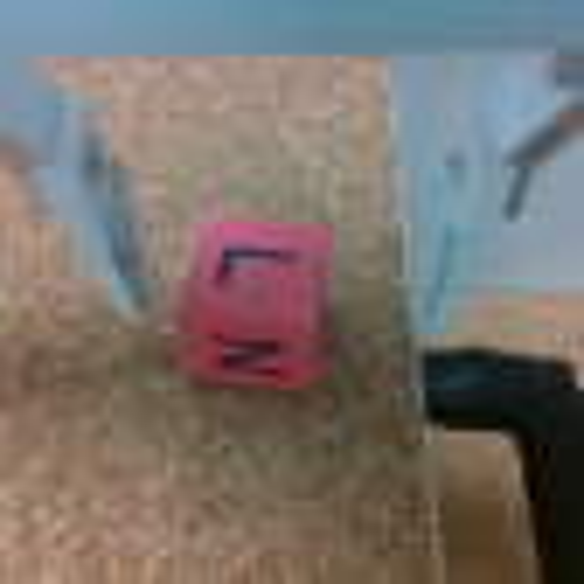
Query: is pixel (x=469, y=365) more distant from the lens than pixel (x=191, y=497)
Yes or no?
Result: Yes.
Query: So how far away from us is pixel (x=323, y=100) in this picture? In inches, please. Round it.
Result: Roughly 11 inches.
Query: How much distance separates the camera from pixel (x=316, y=156)? In inches, please. Round it.
Result: Roughly 11 inches.
Query: How much is the distance from pixel (x=191, y=497) to pixel (x=385, y=351)? In inches, please. Round it.
Result: Roughly 3 inches.
Query: Can you tell how much farther the camera is from pixel (x=559, y=281) than from pixel (x=385, y=351)? In inches, please. Round it.
Result: Roughly 12 inches.
Query: Say whether pixel (x=344, y=253) is located less than 20 inches from the camera that shot this. Yes or no?
Result: Yes.
